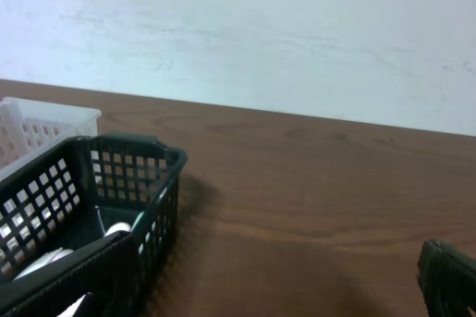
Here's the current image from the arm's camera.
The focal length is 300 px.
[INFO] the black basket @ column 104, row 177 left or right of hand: Left
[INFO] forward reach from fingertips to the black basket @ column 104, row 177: 204 mm
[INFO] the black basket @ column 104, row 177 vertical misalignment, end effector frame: 89 mm down
